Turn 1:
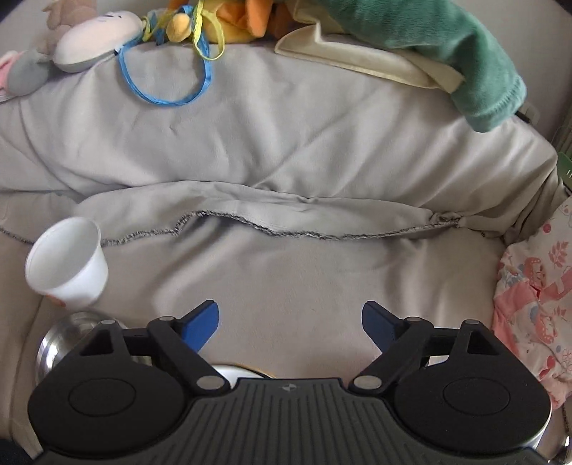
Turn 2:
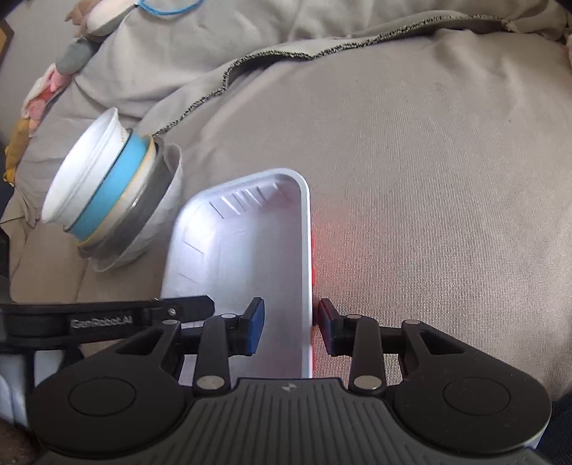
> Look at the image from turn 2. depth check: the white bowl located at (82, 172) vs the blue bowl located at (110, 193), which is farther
The blue bowl is the farther one.
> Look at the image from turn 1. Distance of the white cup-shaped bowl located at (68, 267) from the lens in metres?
It's roughly 0.317 m from the lens.
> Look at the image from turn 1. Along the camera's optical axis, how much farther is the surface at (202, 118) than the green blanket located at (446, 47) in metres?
Around 0.138 m deeper.
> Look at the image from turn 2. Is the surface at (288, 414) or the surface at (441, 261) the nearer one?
The surface at (288, 414) is closer.
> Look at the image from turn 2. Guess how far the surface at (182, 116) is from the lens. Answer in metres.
Around 0.428 m.
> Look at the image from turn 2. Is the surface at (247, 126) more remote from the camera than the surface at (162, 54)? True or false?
False
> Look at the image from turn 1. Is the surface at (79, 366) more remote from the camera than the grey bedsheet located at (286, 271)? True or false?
False
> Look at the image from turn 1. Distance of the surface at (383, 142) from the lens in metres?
The depth is 0.413 m.
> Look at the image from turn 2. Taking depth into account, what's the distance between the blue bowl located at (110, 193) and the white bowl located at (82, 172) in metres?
~0.037 m
